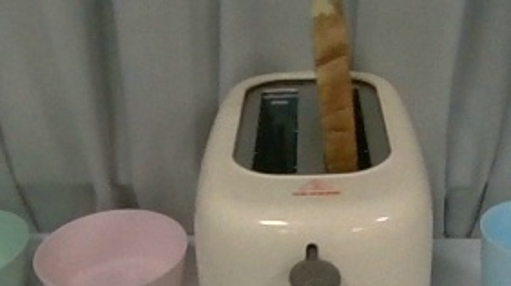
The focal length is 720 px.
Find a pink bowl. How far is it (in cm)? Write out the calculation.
Pixel: (109, 266)
Edge pixels: (35, 270), (182, 270)
Apparent span = 182 - 35 = 147 px
True span ≈ 11.4 cm
Distance from the camera = focal length × true span / apparent span = 720 × 11.4 / 147 = 55.8 cm
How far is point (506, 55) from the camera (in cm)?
50.7
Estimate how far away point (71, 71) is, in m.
0.54
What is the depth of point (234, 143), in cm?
42.9
